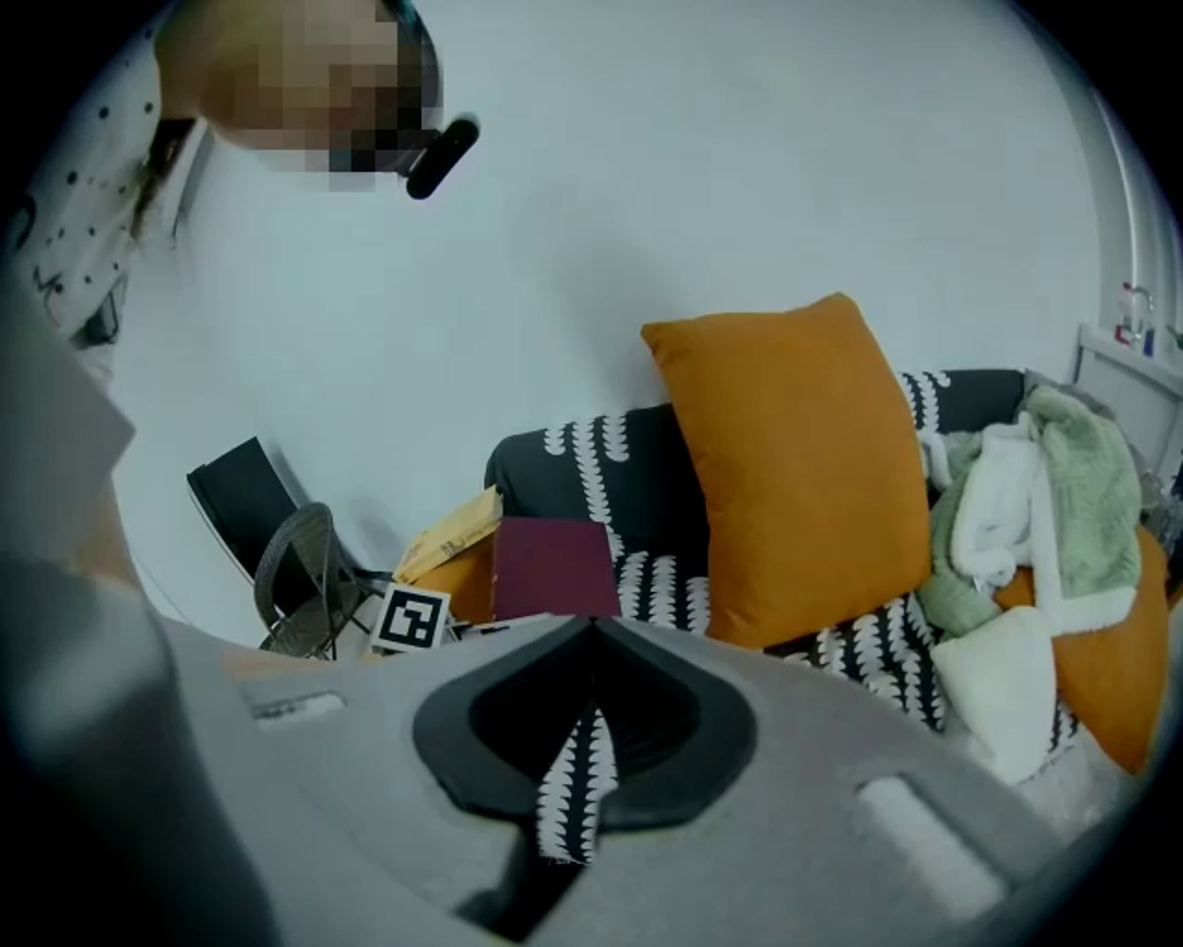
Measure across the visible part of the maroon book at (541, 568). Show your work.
True size ≈ 15.6 cm
Edge pixels: (494, 568), (610, 568)
Apparent size = 610 − 494 = 116 px
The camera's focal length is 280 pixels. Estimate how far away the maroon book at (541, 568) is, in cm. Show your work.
Distance = focal length × true size / apparent size = 280 × 15.6 / 116 = 37.7 cm
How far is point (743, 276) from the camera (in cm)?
38.5
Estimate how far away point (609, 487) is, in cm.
56.9
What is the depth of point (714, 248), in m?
0.373
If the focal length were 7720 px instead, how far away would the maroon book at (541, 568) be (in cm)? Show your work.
Distance = focal length × true size / apparent size = 7720 × 15.6 / 116 = 1038.2 cm
